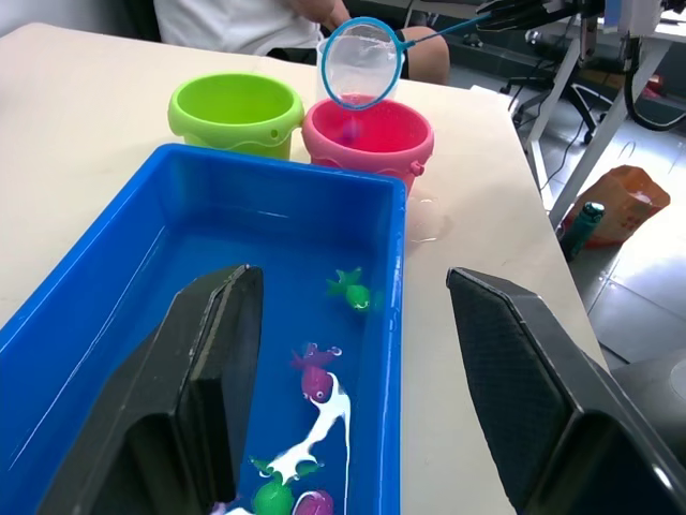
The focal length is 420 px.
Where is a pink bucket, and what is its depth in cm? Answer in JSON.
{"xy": [387, 138], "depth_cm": 41.5}
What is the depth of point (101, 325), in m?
0.26
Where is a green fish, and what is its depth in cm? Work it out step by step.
Position in the image: (356, 294)
Edges: (329, 294), (366, 288)
Span in the image = √((366 - 329)² + (294 - 288)²) = 37 px
Actual span ≈ 2.9 cm
Depth = focal length × actual span / span in the image = 420 × 2.9 / 37 = 32.9 cm
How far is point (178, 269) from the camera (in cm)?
32.6
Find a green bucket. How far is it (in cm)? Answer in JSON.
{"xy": [247, 113], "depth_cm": 42.6}
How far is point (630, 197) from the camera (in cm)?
132.1
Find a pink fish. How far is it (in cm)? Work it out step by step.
Position in the image: (317, 383)
Edges: (293, 366), (328, 375)
Span in the image = √((328 - 293)² + (375 - 366)²) = 36 px
Actual span ≈ 2.3 cm
Depth = focal length × actual span / span in the image = 420 × 2.3 / 36 = 26.8 cm
